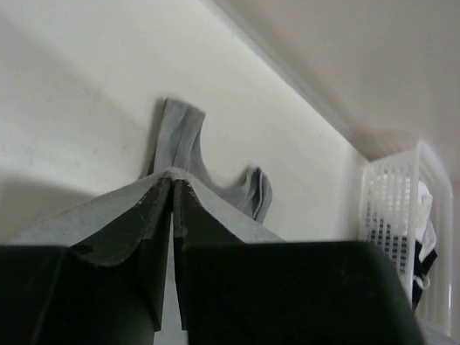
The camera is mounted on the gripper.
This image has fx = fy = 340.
> distance camera the grey fabric at 177,148
Measure in centimetres. Round it. Answer in JSON.
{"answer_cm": 38}
